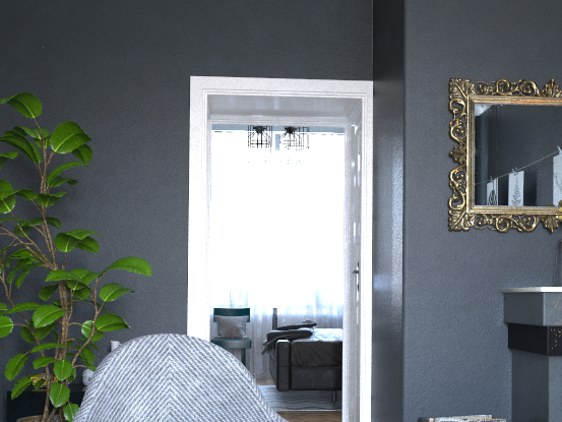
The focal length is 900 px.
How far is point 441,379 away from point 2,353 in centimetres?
270

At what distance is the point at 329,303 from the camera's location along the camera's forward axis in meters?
10.1

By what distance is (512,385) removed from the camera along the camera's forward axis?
4446 millimetres

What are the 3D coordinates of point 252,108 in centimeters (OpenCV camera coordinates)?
(-20, -71, 635)

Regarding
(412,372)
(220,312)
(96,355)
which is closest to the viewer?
(412,372)

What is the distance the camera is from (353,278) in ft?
21.4

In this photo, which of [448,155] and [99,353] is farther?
[99,353]

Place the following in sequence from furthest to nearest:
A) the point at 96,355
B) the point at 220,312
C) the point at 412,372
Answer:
the point at 220,312
the point at 96,355
the point at 412,372

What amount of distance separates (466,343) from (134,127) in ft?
8.13

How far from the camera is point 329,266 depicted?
1012 cm

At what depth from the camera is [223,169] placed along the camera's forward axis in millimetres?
10219

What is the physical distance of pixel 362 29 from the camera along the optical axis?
18.9ft

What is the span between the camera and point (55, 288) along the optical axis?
15.4ft

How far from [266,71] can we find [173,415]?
358 centimetres

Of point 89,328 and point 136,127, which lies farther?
point 136,127

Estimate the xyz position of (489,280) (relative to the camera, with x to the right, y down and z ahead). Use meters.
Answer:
(1.05, 0.35, 4.51)

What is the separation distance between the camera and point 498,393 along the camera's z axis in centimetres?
446

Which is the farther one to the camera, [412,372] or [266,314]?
[266,314]

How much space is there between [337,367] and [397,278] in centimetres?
282

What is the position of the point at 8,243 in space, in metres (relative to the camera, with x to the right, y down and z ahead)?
(-1.65, 0.20, 5.55)

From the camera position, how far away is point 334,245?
401 inches

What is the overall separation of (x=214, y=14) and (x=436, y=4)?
5.39 feet

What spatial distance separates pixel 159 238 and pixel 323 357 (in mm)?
2344
